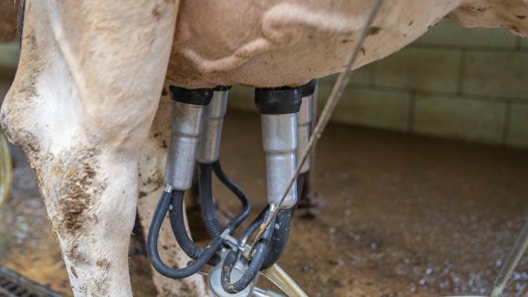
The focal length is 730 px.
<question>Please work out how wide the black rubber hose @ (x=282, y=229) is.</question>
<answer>21 mm</answer>
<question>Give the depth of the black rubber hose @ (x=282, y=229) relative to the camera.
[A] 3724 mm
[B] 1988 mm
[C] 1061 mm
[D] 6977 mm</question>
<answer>[C]</answer>
